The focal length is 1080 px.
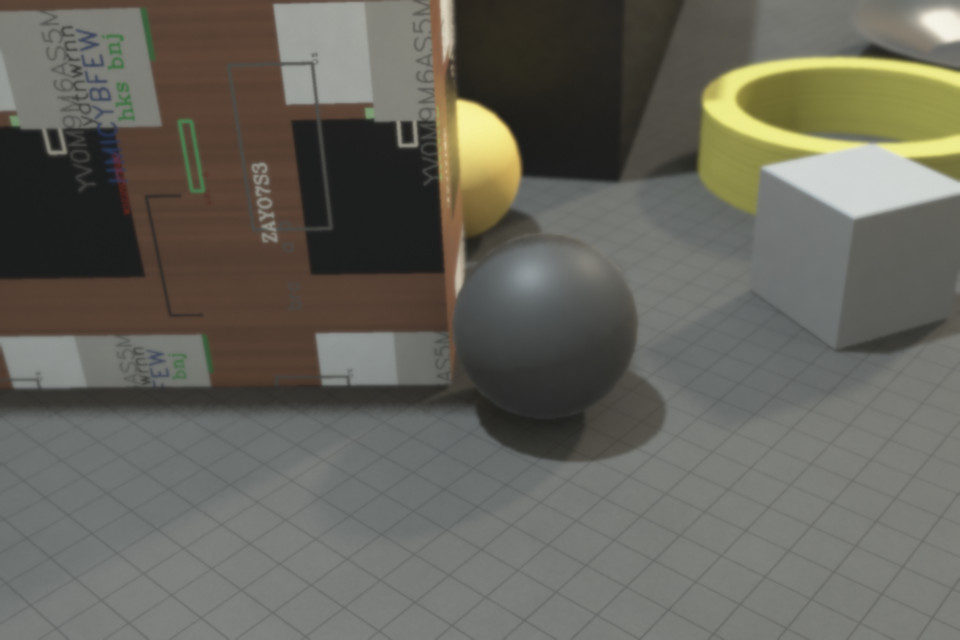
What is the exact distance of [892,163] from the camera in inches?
10.51

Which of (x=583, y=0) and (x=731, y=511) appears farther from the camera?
(x=583, y=0)

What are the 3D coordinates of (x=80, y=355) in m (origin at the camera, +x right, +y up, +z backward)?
(-0.092, -0.008, -0.250)

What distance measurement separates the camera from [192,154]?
224 millimetres

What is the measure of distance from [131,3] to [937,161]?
0.706ft

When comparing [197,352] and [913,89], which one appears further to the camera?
[913,89]

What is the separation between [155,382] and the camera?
0.829 feet

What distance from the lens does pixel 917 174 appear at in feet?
0.85

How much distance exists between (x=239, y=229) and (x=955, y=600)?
0.16 metres

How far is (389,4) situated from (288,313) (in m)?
0.07

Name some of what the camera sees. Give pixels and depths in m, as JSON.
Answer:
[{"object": "ball", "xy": [545, 325], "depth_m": 0.213}]

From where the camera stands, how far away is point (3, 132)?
0.734 feet

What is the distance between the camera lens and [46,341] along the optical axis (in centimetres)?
24.8

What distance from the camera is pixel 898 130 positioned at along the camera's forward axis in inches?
14.77

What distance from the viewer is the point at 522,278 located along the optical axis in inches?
8.52

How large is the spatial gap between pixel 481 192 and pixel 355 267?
0.07 meters

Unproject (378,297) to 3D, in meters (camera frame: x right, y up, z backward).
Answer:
(-0.022, 0.005, -0.239)

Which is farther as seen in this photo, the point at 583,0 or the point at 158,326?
the point at 583,0
